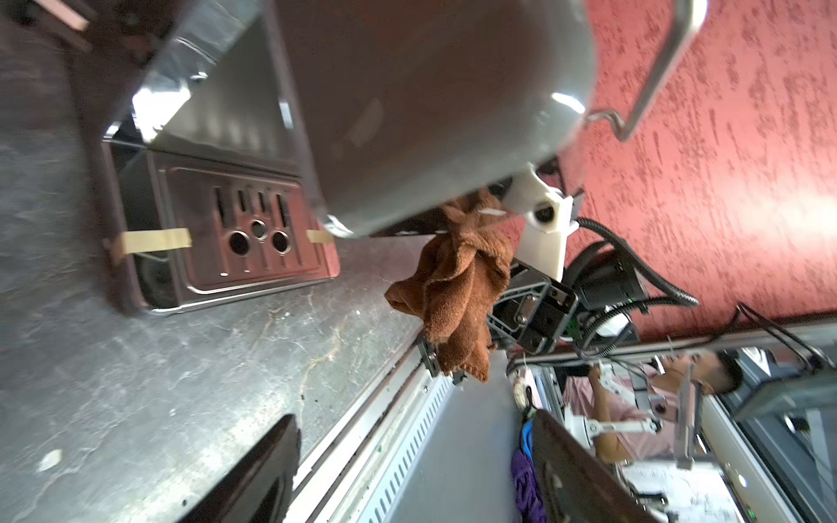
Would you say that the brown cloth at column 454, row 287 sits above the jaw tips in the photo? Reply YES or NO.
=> YES.
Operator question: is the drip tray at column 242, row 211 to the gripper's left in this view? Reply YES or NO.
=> YES
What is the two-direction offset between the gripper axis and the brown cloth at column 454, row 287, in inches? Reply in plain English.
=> To center the brown cloth at column 454, row 287 on the tool axis, the gripper moves 1.2 in to the right and 1.1 in down.
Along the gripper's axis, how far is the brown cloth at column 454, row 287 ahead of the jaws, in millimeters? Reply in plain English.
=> Ignoring sideways offset, the brown cloth at column 454, row 287 is ahead of the fingertips along the approach axis by 123 mm.
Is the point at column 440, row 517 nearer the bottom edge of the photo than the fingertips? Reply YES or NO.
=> YES.
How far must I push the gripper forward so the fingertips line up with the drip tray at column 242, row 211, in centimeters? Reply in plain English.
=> The approach depth from the fingertips to the drip tray at column 242, row 211 is about 16.6 cm.
